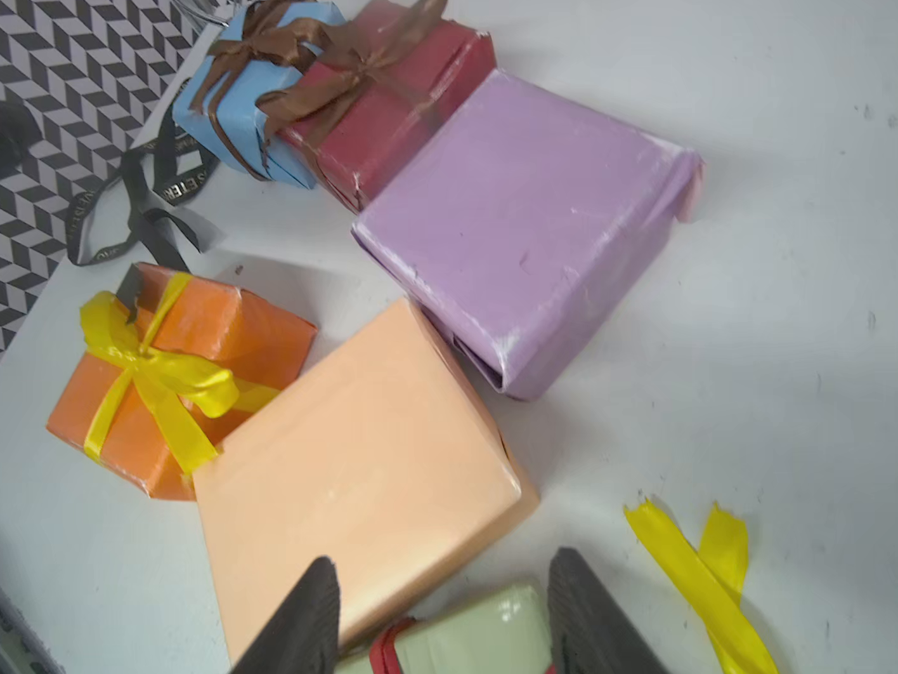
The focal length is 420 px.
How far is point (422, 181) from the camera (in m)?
0.247
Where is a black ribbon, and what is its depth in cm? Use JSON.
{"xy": [174, 186], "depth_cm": 47.8}
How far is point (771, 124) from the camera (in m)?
0.275
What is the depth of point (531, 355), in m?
0.202
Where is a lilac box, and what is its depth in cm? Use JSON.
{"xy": [520, 224], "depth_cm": 21.6}
